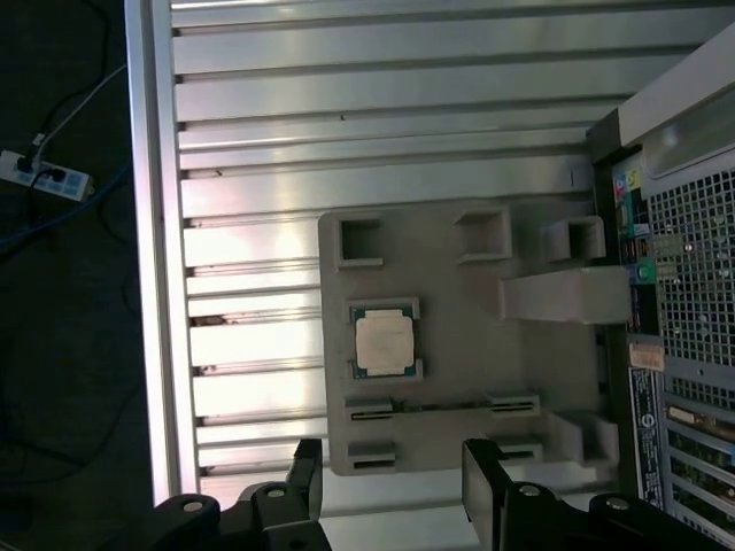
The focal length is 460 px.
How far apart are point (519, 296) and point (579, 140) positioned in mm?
153

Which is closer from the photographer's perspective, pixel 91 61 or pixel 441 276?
pixel 441 276

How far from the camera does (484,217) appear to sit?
0.34m

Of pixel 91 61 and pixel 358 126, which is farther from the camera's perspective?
pixel 91 61

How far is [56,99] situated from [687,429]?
4.845 ft

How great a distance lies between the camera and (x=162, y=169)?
36.6cm

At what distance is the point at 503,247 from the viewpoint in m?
0.33

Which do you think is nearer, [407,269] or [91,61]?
[407,269]

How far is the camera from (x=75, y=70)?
3.904ft

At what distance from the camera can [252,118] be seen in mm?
371

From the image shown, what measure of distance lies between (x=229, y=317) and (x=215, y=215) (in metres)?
0.08

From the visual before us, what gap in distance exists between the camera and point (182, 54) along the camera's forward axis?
371 millimetres

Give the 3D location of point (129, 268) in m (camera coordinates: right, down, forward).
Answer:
(-0.610, -0.037, 1.167)

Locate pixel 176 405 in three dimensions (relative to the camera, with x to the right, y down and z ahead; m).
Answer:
(-0.150, 0.098, 0.358)

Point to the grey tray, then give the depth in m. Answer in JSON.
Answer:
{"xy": [459, 343], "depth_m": 0.360}

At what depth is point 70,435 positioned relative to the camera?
3.786ft

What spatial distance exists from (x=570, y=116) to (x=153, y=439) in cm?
42.7

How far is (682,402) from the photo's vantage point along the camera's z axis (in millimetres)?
309

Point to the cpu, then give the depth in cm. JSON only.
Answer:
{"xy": [384, 341], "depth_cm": 34.4}
